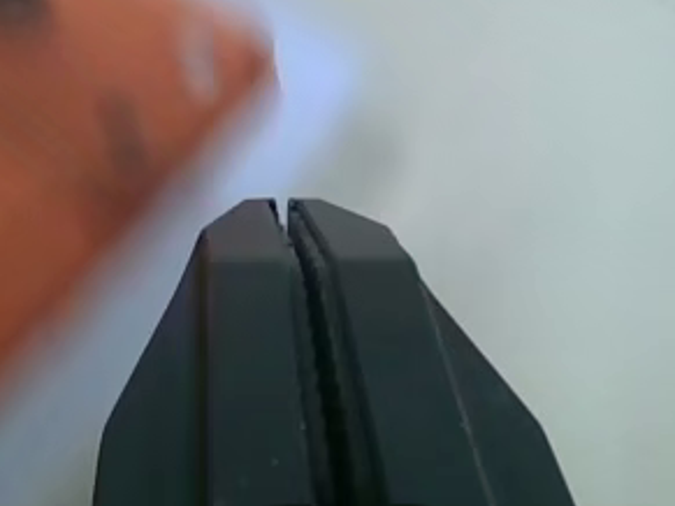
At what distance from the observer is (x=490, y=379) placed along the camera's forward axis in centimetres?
7.2

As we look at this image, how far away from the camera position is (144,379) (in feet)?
0.227

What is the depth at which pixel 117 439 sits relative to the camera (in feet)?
0.212

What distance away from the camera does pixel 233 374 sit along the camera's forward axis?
0.067m

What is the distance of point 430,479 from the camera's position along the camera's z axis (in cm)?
6.3

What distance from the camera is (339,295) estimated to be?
74mm

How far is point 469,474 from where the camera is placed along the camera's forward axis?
64mm

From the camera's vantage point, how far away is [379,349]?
70 mm

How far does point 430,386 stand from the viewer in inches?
2.69
